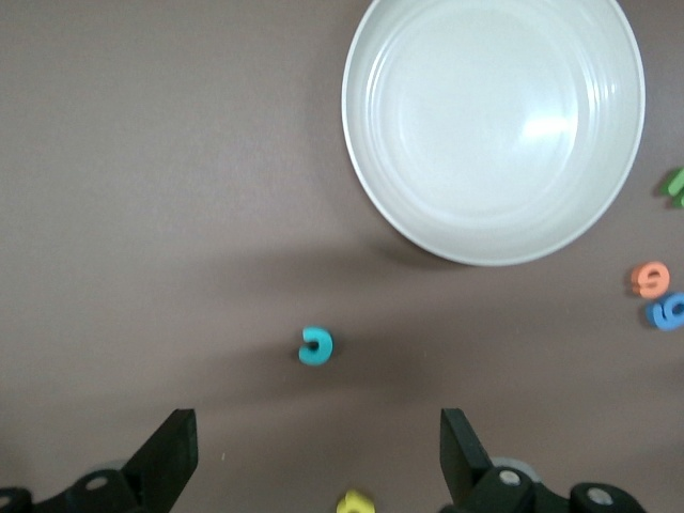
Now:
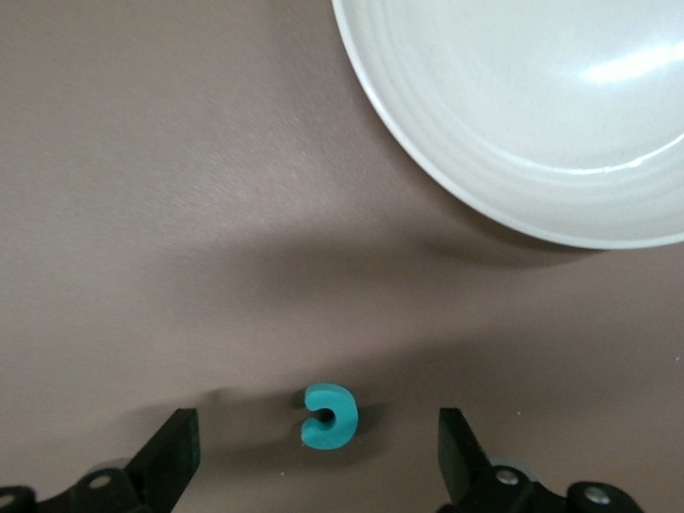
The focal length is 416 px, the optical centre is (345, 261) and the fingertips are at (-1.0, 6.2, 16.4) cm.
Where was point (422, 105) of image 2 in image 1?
[385, 174]
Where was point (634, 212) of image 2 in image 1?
[496, 245]
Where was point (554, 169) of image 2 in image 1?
[456, 216]
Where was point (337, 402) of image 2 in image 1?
[320, 338]
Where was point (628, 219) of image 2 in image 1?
[492, 249]
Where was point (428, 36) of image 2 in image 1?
[392, 135]
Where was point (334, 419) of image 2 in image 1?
[318, 347]
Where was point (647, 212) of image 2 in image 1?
[503, 246]
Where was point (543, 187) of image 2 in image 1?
[448, 227]
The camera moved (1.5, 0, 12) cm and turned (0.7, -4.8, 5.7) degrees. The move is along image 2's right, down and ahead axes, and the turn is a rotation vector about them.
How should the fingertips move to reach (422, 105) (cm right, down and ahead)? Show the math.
In image 1: (385, 174)
Lens distortion: small
Corrected for the turn = (385, 174) rotated by (-0.7, 4.8, -5.7) degrees = (412, 173)
Shift in y = 173 - 105 = 68 px
Pixels from centre = 173 - 261 = -88 px
Depth = (focal length * move down - pixels from centre * move ahead) / shift = (416 * 0 - (-88) * 12) / 68 = (0 - (-1056)) / 68 = 1056 / 68 = 15.5 cm
Right of the camera = (x - centre x) * depth / focal length = (422 - 345) * 15.5 / 416 = 2.9 cm
Down from the camera = (y - centre y) * depth / focal length = (105 - 261) * 15.5 / 416 = -5.8 cm
From the fingertips = (right, down, depth) - fingertips = (2.9, -5.8, 15.5) - (-1.0, 6.2, 16.4) = (3.9, -12.0, -0.9) cm
Between the fingers? no
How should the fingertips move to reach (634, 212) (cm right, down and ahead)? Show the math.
In image 1: (496, 245)
Lens distortion: small
Corrected for the turn = (496, 245) rotated by (-0.7, 4.8, -5.7) degrees = (534, 232)
Shift in x = 534 - 634 = -100 px
Pixels from centre = 534 - 345 = 189 px
Depth = (focal length * move right - pixels from centre * move ahead) / shift = (416 * 1.5 - 189 * 12) / (-100) = (624 - 2268) / (-100) = -1644 / (-100) = 16.4 cm
Right of the camera = (x - centre x) * depth / focal length = (634 - 345) * 16.4 / 416 = 11.4 cm
Down from the camera = (y - centre y) * depth / focal length = (212 - 261) * 16.4 / 416 = -1.9 cm
From the fingertips = (right, down, depth) - fingertips = (11.4, -1.9, 16.4) - (-1.0, 6.2, 16.4) = (12.4, -8.1, 0.0) cm
Between the fingers? no
